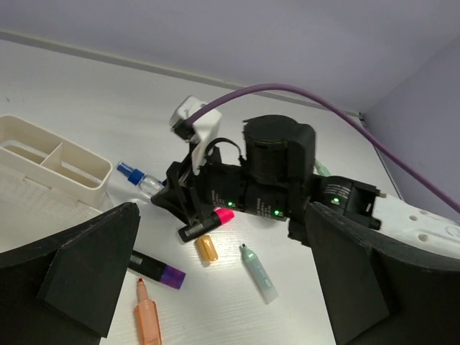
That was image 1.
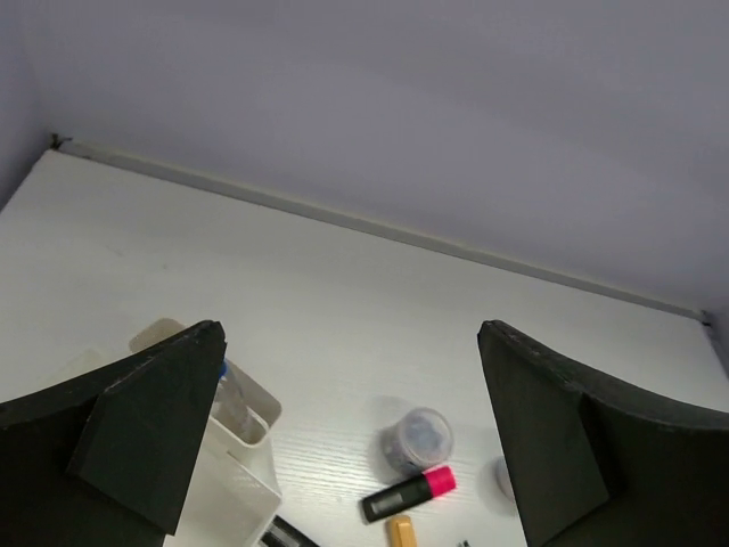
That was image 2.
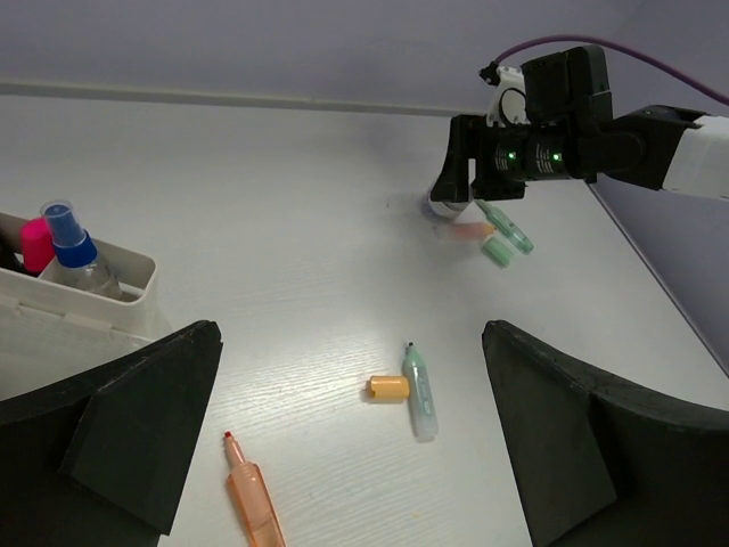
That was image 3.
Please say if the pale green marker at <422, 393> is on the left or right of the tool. right
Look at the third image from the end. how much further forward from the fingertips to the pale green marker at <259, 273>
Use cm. about 8.7 centimetres
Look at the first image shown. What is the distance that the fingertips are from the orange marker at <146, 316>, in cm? about 29.0 centimetres
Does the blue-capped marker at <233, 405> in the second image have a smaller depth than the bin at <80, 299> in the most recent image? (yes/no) no
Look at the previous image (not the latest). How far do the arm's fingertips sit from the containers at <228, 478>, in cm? about 29.6 centimetres
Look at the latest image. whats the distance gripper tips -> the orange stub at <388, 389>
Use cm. about 31.9 centimetres
